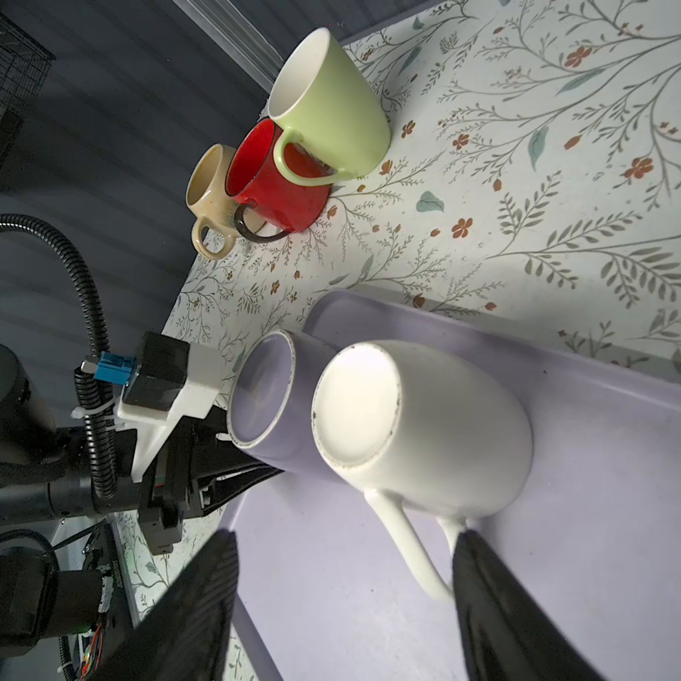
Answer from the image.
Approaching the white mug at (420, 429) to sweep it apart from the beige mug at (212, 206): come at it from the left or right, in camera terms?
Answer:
left
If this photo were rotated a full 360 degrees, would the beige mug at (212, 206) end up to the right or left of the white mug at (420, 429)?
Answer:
left
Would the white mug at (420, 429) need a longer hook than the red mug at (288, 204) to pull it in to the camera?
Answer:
no
